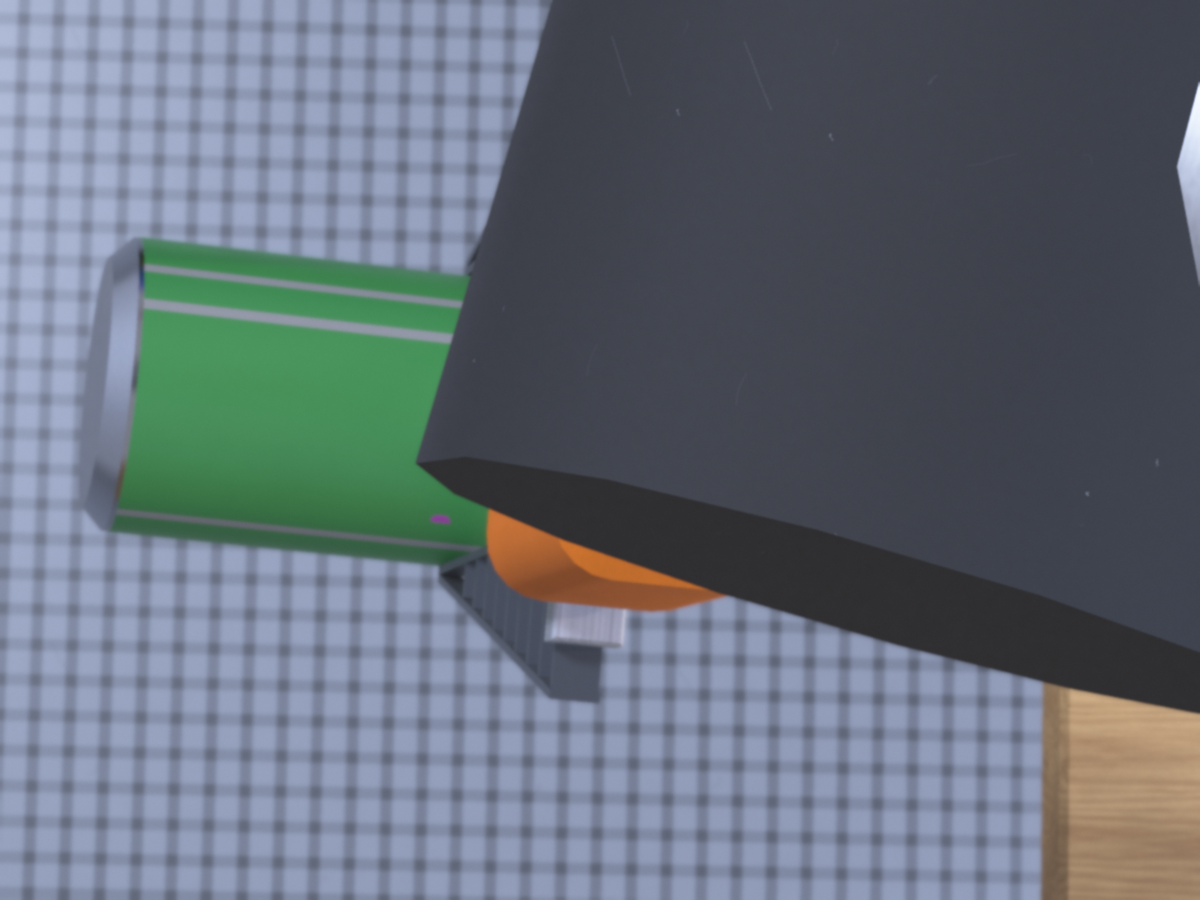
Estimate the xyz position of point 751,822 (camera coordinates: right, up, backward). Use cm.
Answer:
(6.4, -15.8, -166.1)

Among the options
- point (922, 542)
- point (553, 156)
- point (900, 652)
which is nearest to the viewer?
point (922, 542)

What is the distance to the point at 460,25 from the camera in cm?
168.9

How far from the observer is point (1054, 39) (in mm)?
371

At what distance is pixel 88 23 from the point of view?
5.512ft

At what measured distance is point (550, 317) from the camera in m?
0.386

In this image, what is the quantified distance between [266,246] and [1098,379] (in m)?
1.323

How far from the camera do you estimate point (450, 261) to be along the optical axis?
167.8cm

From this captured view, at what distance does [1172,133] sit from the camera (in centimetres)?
37.1

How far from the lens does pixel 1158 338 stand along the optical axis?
37.1 cm

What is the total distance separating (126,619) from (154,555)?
0.029 m

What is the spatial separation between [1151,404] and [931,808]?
4.288ft

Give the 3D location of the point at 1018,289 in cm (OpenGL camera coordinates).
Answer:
(3.9, 1.5, -36.8)

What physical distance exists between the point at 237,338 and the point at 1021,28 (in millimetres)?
326

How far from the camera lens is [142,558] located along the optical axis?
1658 millimetres

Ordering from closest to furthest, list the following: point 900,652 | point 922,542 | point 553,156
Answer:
point 922,542, point 553,156, point 900,652

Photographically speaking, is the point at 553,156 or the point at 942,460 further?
the point at 553,156

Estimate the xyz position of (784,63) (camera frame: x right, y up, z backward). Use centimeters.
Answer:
(1.8, 3.7, -37.6)

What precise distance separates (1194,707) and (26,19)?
4.278 feet

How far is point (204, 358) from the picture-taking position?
677mm

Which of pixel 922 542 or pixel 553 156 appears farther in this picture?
pixel 553 156

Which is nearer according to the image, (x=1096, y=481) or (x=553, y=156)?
(x=1096, y=481)

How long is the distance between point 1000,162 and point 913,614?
6.6 cm
